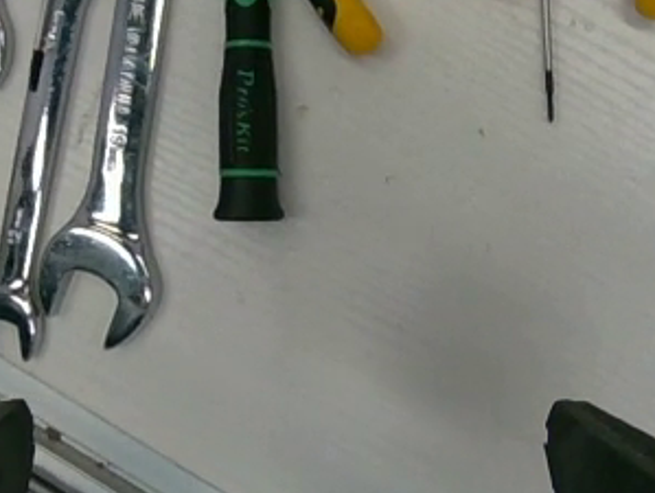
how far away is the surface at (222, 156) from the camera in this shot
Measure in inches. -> 9.4
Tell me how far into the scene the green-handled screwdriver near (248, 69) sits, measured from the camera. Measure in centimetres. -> 23.5
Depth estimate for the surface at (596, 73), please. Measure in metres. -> 0.232
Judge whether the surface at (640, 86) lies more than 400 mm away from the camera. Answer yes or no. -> No.
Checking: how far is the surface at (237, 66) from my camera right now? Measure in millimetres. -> 235
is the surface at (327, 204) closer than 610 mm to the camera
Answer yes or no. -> Yes.
